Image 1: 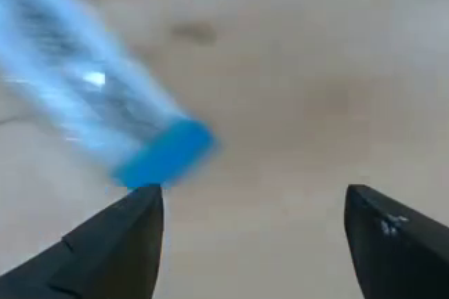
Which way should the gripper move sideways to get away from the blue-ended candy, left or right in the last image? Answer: Right
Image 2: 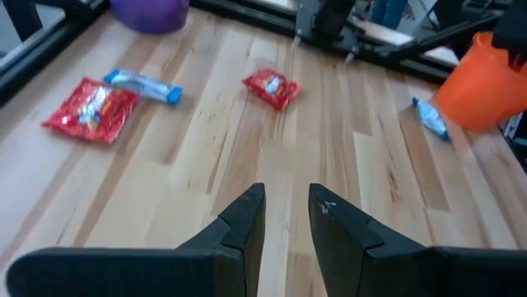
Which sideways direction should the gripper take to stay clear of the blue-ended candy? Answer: Left
